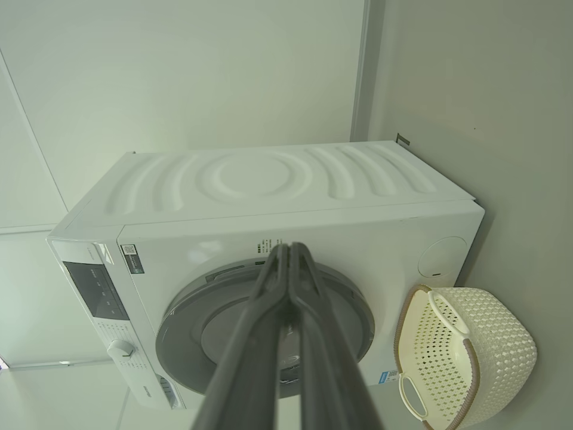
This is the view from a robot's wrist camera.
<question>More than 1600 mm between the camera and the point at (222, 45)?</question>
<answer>no</answer>
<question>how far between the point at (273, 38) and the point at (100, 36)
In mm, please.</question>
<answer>~397 mm</answer>
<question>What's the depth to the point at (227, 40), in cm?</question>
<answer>~70.0 cm</answer>
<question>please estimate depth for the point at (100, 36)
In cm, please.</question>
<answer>~66.1 cm</answer>
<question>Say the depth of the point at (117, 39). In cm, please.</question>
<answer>~66.6 cm</answer>
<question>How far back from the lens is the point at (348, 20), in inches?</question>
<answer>~27.5 in</answer>
